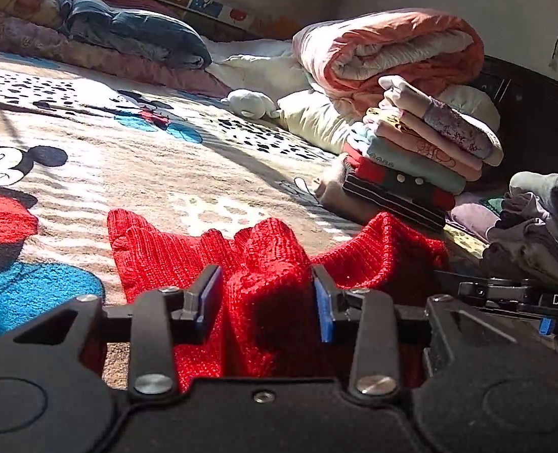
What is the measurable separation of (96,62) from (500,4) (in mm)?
1575

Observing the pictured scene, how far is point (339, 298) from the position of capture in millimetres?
115

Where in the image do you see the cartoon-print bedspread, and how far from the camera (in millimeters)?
(142, 170), 471 millimeters

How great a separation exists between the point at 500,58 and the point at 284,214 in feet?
4.146

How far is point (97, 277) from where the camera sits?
0.847ft

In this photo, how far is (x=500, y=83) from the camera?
1.157m

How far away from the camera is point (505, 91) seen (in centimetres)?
114.1

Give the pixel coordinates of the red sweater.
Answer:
(264, 266)

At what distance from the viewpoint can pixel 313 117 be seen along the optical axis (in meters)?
1.140

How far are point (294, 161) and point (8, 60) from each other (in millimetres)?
835

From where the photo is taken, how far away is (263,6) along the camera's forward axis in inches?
67.84

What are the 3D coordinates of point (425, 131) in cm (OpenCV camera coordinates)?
(23.1, -14.4, 54.9)

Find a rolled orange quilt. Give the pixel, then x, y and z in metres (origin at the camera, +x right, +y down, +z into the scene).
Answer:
(390, 53), at (0.342, -0.511, 1.014)

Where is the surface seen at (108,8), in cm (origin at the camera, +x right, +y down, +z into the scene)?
(-61.6, -77.1, 108.7)

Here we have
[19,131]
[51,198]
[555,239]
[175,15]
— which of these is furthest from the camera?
[175,15]

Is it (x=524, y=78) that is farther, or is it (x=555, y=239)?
(x=524, y=78)

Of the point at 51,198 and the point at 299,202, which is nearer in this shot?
the point at 51,198

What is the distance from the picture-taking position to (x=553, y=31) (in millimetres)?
1003

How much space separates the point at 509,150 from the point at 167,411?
1381 millimetres

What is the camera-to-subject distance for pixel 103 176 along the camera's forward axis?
410mm
